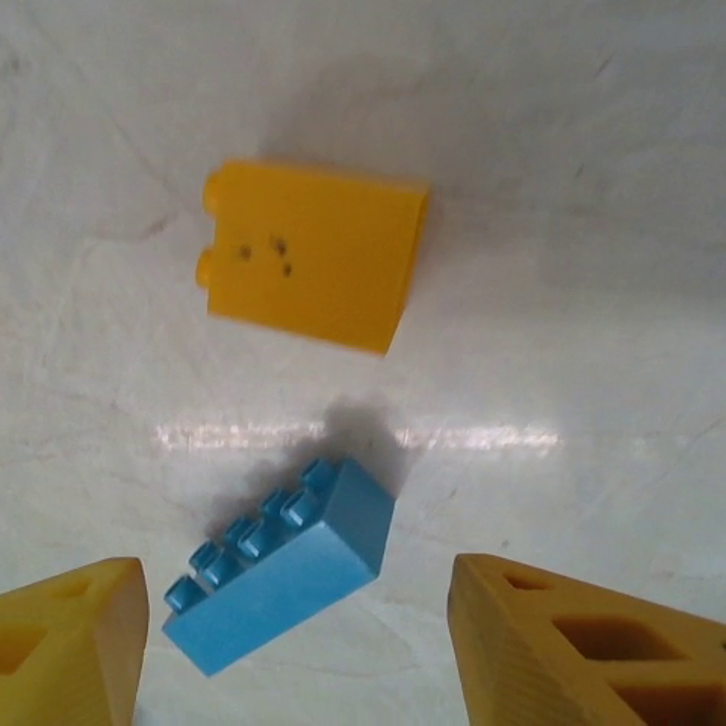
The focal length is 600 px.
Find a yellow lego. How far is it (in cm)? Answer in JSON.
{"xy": [313, 254], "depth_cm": 11.4}
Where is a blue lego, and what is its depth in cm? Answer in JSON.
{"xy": [280, 563], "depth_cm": 14.1}
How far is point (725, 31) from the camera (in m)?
0.110
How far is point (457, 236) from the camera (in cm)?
13.5
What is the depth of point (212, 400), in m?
0.168
